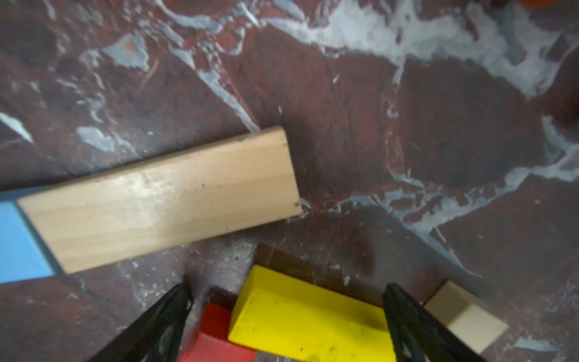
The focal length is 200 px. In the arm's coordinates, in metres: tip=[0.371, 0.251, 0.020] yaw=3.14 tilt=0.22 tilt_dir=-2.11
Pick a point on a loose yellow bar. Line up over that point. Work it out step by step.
Loose yellow bar: at (309, 319)
Where the gripper would land: (286, 293)
Error right in the picture: about 0.010 m
Error up in the picture: about -0.006 m
Picture right, in the arm's axes = (cos(yaw), sin(yaw)) = (cos(3.14), sin(3.14)) = (-1.000, 0.002)
Picture up, in the arm's axes = (-sin(yaw), cos(yaw)) = (-0.002, -1.000)
Move = error right * picture right + error up * picture up = 0.010 * (-1.000, 0.002) + (-0.006) * (-0.002, -1.000) = (-0.010, 0.006) m
Target = tip + move = (0.371, 0.251) + (-0.010, 0.006) = (0.361, 0.257) m
Distance to move = sqrt((-0.010)^2 + 0.006^2) = 0.012 m
Lined up to begin with (within 0.02 m)? 0.012 < 0.02, so yes
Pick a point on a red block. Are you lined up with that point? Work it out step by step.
Red block: at (216, 341)
Where the gripper would land: (286, 293)
Error right in the picture: about -0.031 m
Error up in the picture: about -0.014 m
Picture right, in the arm's axes = (cos(yaw), sin(yaw)) = (cos(3.14), sin(3.14)) = (-1.000, 0.002)
Picture up, in the arm's axes = (-sin(yaw), cos(yaw)) = (-0.002, -1.000)
Move = error right * picture right + error up * picture up = -0.031 * (-1.000, 0.002) + (-0.014) * (-0.002, -1.000) = (0.031, 0.014) m
Target = tip + move = (0.371, 0.251) + (0.031, 0.014) = (0.402, 0.265) m
Distance to move = sqrt(0.031^2 + 0.014^2) = 0.034 m
Lined up (within 0.02 m)? 0.034 >= 0.02, so no
